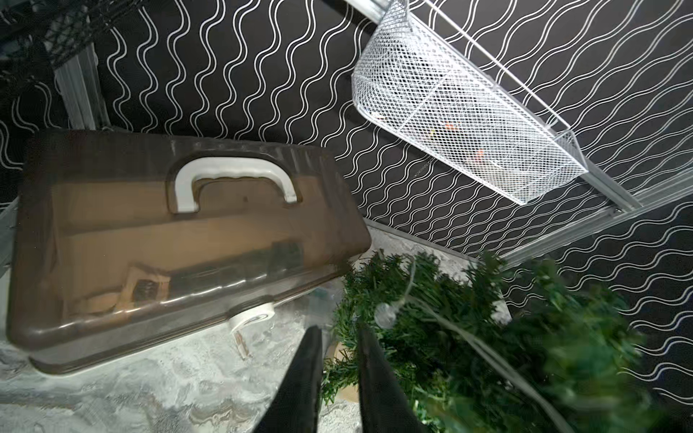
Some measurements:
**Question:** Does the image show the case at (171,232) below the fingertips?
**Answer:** No.

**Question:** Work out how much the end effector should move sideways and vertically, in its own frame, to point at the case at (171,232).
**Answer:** Left: 5.8 in, then down: 1.1 in.

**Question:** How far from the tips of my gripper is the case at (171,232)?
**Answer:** 7.5 in.

